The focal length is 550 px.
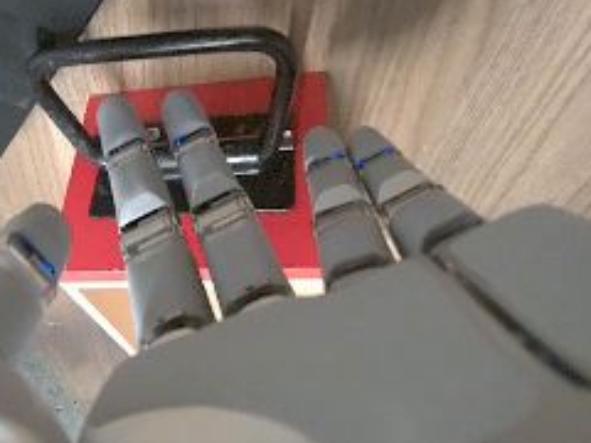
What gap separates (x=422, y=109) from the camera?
270 mm

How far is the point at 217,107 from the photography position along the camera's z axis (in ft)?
0.77

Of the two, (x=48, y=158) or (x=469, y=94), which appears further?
(x=48, y=158)

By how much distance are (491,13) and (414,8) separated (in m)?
0.03

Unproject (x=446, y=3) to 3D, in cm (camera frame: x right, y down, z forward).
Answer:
(5.6, -7.8, 22.0)

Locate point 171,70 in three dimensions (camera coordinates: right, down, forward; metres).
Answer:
(-0.057, -0.064, 0.240)

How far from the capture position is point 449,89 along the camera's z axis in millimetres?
260

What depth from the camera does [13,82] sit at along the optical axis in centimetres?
20.3

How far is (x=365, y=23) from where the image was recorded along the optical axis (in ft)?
0.74

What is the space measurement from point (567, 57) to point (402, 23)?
71 millimetres

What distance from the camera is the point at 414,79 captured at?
0.25 meters

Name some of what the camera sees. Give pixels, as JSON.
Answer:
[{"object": "black wire handle", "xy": [195, 43]}]

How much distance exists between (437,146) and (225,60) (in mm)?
120

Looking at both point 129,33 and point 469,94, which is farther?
point 469,94

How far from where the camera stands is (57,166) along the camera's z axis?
30.2 cm

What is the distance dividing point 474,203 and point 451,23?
0.13 m

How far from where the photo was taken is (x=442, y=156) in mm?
301
